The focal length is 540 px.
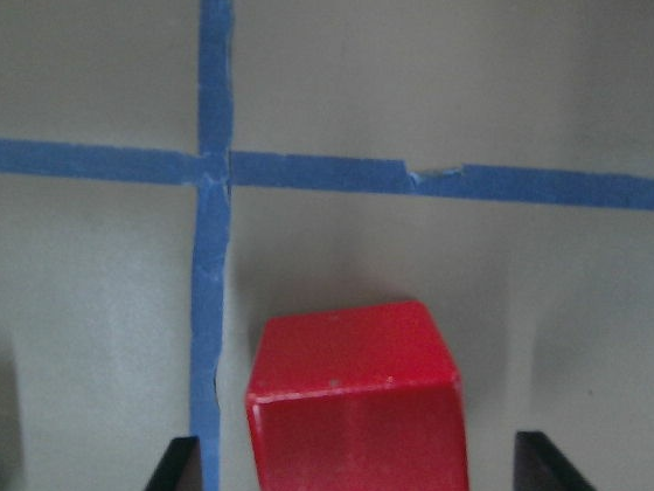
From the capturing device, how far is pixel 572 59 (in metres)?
0.149

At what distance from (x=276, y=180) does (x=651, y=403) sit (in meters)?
0.138

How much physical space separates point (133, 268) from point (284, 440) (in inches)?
2.90

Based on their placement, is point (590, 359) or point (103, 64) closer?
point (103, 64)

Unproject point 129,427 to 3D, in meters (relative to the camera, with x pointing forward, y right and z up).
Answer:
(0.176, -0.065, -0.060)

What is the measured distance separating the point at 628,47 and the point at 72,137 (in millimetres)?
155

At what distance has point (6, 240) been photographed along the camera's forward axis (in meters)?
0.161

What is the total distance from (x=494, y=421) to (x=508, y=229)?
0.207 ft

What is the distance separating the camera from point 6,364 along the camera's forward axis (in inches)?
6.70

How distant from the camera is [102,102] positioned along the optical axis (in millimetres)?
151

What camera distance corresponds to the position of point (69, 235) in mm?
160

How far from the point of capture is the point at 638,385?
172 mm

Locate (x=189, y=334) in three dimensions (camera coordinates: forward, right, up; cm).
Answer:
(16.8, -4.3, -2.8)

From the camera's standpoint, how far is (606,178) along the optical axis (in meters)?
0.157

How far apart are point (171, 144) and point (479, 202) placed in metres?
0.090

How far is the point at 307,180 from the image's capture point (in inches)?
6.16

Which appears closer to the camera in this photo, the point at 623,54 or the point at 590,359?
the point at 623,54

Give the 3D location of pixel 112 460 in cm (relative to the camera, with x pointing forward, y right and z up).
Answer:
(17.9, -7.2, -7.2)

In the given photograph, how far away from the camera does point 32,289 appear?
0.164 m

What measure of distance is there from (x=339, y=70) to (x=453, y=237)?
5.8 centimetres
